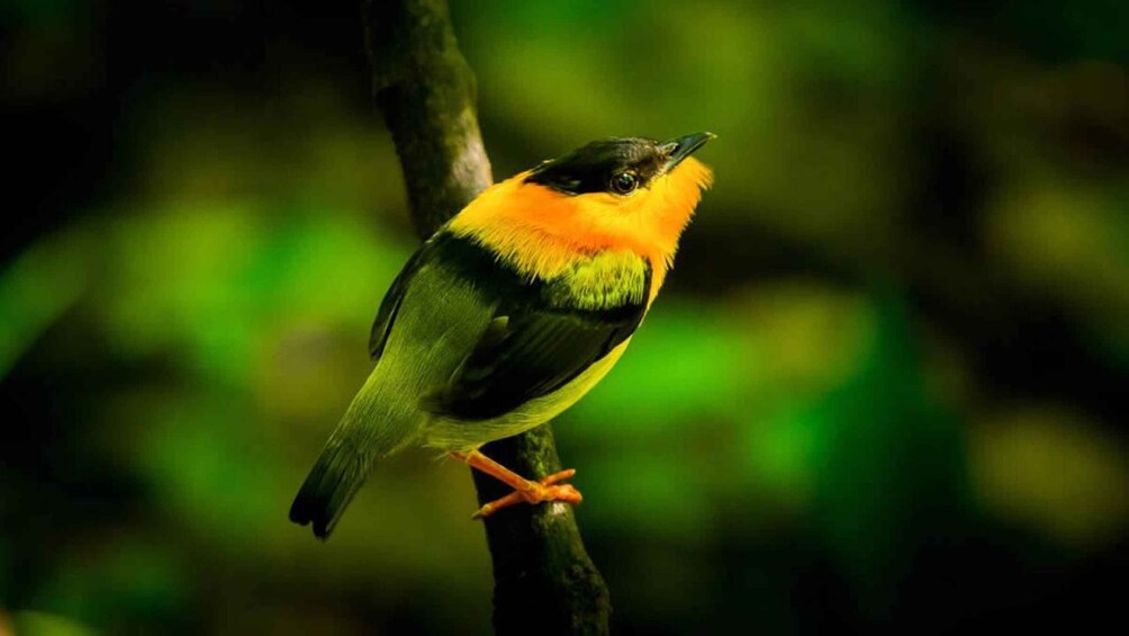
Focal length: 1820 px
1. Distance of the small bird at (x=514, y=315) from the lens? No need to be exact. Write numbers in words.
thirteen inches
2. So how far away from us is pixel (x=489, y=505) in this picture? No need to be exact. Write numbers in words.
fourteen inches
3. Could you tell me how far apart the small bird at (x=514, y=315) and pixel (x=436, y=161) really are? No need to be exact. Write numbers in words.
three inches
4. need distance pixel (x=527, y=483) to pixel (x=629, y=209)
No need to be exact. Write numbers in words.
two inches
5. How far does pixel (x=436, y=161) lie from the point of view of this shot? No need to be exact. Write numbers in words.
fifteen inches
